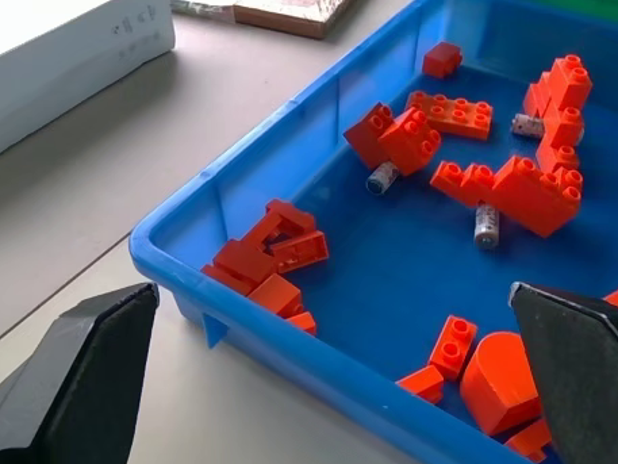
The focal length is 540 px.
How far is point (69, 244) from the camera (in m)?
0.303
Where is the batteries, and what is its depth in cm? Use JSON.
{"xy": [488, 226], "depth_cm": 29.0}
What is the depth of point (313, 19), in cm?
44.4
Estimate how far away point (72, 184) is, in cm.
33.7
